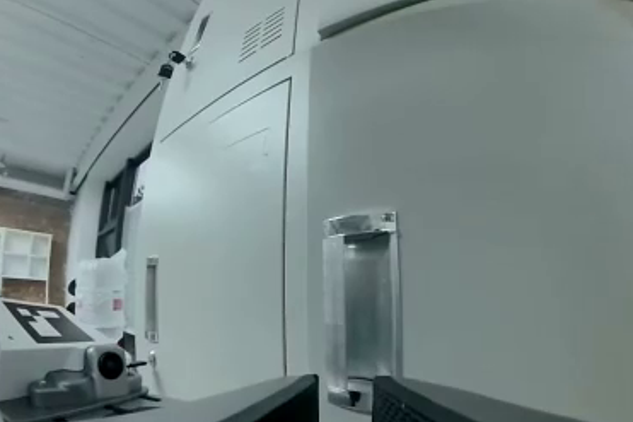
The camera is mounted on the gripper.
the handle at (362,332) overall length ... 11.1 cm
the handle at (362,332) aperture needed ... 4.2 cm
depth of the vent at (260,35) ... 24.2 cm
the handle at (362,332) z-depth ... 13.5 cm
